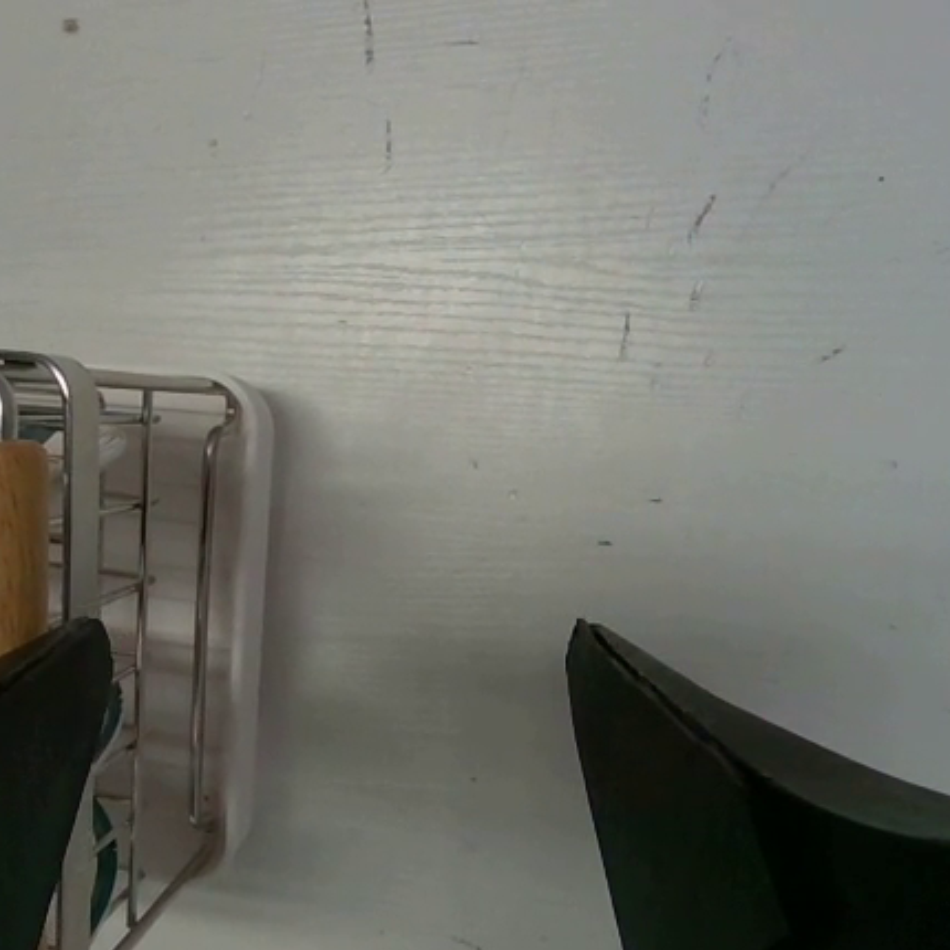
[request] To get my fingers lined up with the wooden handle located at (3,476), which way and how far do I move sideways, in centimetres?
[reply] 5.6 cm left
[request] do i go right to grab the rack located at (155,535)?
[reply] no
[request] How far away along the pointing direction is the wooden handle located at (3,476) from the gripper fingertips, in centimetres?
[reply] 1.8 cm
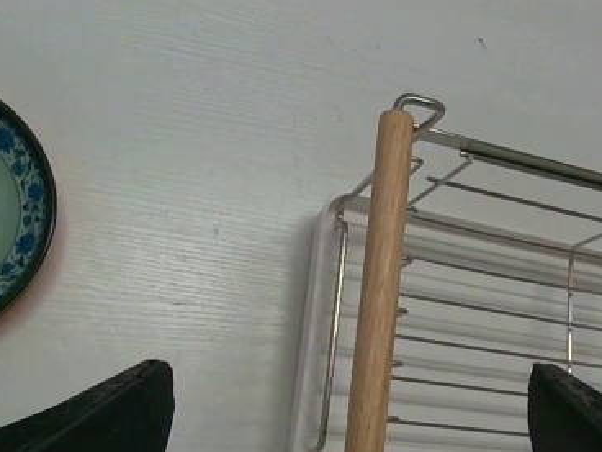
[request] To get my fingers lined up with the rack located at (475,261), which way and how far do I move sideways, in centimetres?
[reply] 7.9 cm right
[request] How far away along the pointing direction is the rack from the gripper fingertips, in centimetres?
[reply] 23.7 cm
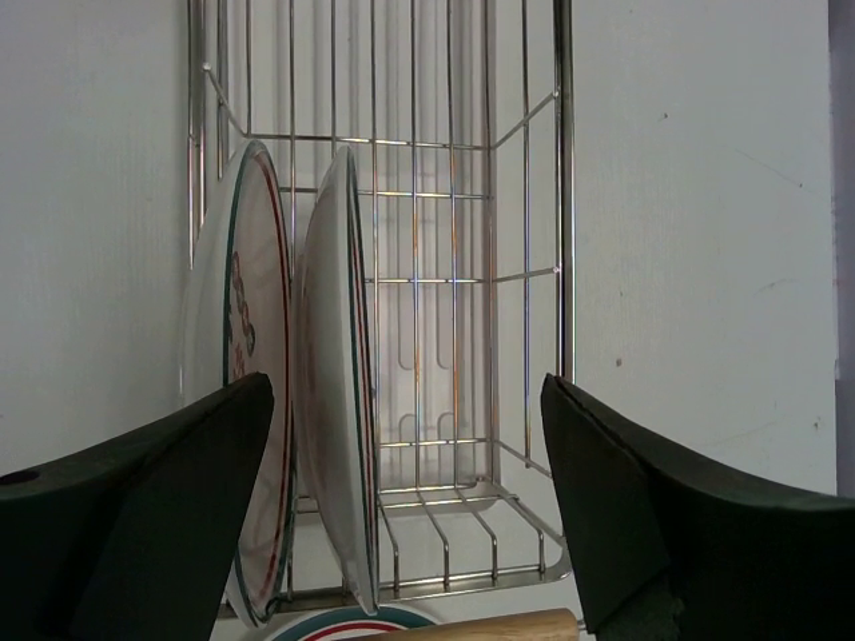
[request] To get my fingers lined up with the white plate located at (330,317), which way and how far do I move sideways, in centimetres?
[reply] 2.2 cm left
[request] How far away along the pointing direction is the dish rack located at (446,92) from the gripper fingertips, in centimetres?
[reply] 29.6 cm
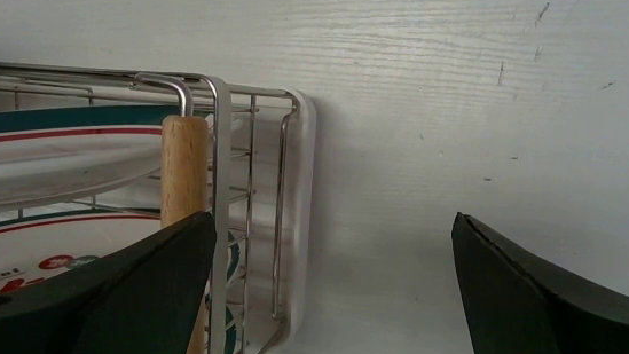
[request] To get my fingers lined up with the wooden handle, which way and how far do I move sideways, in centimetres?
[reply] 4.9 cm left
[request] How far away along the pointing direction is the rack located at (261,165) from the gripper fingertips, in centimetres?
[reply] 12.7 cm
